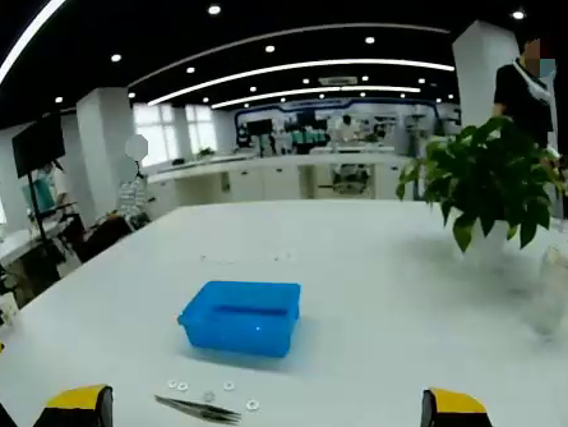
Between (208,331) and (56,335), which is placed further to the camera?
(56,335)

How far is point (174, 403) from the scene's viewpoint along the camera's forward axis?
25.2cm

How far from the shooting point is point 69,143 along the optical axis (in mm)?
3590

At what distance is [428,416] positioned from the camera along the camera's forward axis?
67mm

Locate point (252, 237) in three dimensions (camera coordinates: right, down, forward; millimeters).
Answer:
(-93, 69, 782)

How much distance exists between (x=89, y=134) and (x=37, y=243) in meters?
2.67

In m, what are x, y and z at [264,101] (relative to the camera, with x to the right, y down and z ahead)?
(-0.388, -2.538, 5.726)

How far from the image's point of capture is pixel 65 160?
3531mm

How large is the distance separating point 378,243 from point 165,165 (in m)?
5.91

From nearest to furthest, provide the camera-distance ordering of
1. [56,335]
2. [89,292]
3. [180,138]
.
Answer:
1. [56,335]
2. [89,292]
3. [180,138]

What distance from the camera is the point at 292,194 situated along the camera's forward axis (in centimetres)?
282.2

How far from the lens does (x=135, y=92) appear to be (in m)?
4.52

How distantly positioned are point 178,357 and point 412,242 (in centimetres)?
61.1

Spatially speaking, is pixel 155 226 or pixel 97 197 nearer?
pixel 155 226

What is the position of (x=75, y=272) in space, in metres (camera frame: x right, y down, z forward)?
(-0.665, 0.160, 0.664)

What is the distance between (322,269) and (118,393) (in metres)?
0.45

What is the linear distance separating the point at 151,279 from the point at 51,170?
2.28m

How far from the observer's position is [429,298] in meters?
0.42

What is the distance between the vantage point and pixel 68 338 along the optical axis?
364 mm

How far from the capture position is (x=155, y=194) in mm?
3286

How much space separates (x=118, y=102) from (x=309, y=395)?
470.0 cm

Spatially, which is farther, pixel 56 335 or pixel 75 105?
pixel 75 105

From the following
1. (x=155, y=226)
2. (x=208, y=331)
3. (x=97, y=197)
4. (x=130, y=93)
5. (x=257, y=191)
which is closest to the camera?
(x=208, y=331)
